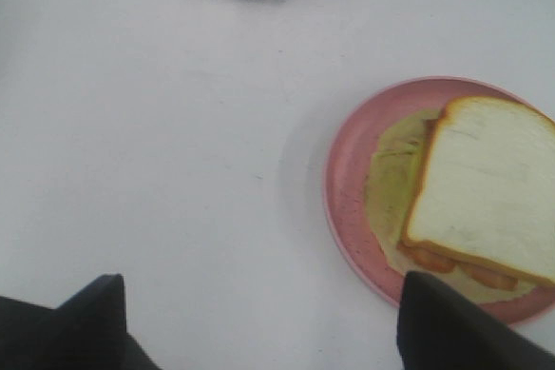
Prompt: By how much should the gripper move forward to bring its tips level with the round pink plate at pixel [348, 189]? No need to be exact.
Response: 0.27 m

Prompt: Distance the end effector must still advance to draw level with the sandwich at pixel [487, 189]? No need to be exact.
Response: 0.22 m

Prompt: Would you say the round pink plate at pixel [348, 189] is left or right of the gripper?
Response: Right

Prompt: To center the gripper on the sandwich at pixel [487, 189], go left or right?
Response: Right

